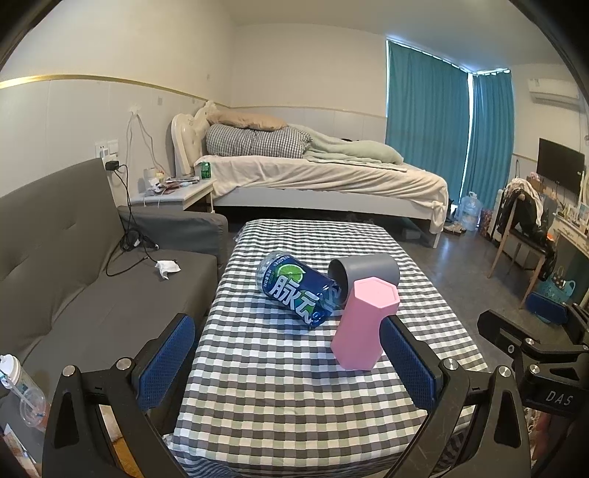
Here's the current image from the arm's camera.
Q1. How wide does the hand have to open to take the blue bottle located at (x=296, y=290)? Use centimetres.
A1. I'd put it at 5.9 centimetres.

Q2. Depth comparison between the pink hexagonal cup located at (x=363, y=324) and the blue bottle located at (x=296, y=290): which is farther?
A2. Probably the blue bottle.

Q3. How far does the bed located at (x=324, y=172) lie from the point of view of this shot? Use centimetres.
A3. Close to 147.6 centimetres.

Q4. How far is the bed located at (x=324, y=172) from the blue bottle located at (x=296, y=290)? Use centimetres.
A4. About 135.9 centimetres apart.

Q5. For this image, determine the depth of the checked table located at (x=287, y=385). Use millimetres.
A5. Roughly 211 millimetres.

